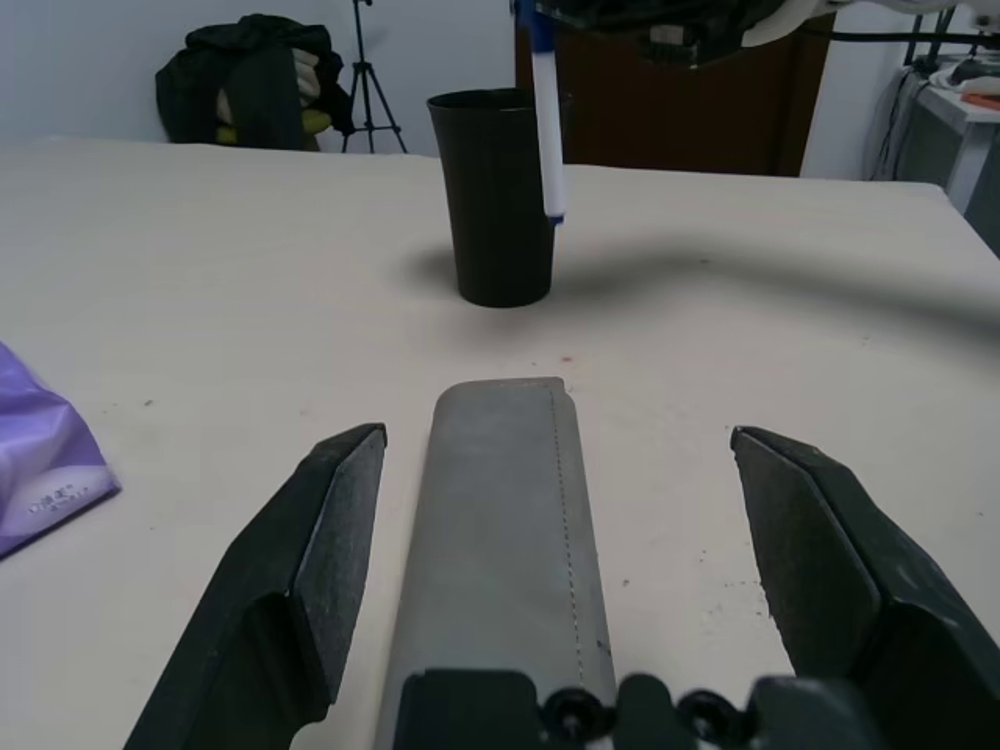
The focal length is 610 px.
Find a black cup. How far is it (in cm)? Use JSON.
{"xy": [485, 128], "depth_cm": 31.1}
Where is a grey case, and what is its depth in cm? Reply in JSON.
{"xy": [502, 585], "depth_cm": 16.8}
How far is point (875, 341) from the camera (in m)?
0.328
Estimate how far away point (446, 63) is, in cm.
214.5
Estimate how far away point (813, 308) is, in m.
0.362
